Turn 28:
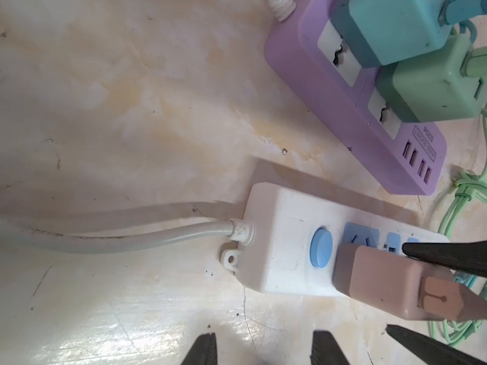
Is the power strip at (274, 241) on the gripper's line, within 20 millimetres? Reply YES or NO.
YES
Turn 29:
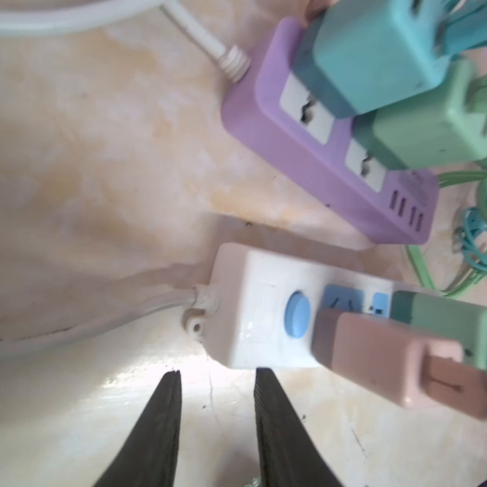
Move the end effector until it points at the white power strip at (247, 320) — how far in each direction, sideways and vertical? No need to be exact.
15 millimetres right; 1 millimetre up
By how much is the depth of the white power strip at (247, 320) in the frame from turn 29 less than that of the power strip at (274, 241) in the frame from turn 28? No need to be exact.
30 millimetres
